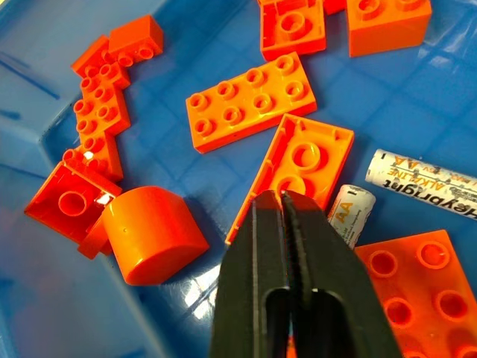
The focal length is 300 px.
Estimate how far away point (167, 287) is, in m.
0.134
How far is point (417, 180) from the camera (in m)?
0.106
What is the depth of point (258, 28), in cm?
16.9
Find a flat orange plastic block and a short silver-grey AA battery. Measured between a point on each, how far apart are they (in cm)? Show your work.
Flat orange plastic block: at (298, 168), depth ≈ 12.2 cm
Short silver-grey AA battery: at (350, 212), depth ≈ 11.1 cm
Offset across the image ≈ 2.5 cm
Depth offset = 12.2 − 11.1 = 1.1 cm
Straight-line distance = √(offset across the image² + depth offset²) = √(2.5² + 1.1²) = 2.7 cm
